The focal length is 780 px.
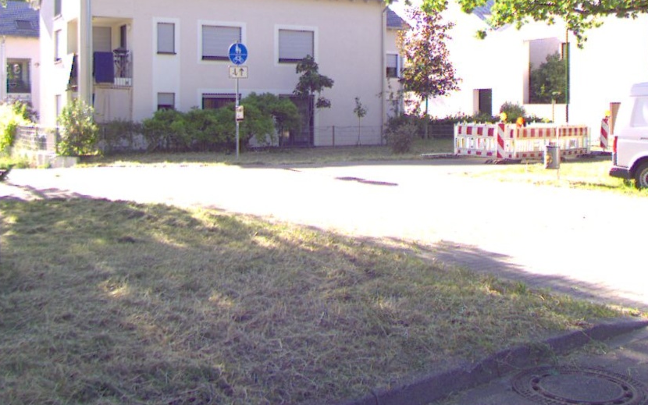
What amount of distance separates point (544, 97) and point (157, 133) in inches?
1270

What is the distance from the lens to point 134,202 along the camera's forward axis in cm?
1117

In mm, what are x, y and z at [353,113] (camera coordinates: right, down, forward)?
(1379, -4095, 36707)

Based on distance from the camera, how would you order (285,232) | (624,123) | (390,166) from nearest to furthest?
1. (285,232)
2. (624,123)
3. (390,166)

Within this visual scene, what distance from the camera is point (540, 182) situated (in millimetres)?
15682

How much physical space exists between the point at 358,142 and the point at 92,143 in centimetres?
1172

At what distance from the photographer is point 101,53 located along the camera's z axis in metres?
30.6

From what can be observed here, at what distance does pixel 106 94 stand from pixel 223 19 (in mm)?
5982

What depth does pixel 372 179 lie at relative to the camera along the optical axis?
16226 mm

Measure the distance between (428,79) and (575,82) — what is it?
1437 centimetres

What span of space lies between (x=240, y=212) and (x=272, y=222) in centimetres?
156

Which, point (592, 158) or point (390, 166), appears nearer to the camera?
point (390, 166)

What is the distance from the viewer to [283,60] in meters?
34.6

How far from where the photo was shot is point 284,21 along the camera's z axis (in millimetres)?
34436

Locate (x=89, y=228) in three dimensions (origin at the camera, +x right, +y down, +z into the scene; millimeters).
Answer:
(-2679, 280, 8862)

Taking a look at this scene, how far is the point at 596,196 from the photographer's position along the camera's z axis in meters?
13.3

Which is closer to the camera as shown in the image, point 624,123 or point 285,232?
point 285,232

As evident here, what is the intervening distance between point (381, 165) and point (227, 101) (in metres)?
16.0

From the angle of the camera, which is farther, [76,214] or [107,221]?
[76,214]

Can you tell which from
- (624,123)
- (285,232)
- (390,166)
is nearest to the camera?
(285,232)

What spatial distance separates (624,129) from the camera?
15.1m

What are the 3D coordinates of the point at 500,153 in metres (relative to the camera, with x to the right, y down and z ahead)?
(5.23, -1.41, 23.12)

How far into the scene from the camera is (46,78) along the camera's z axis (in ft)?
121
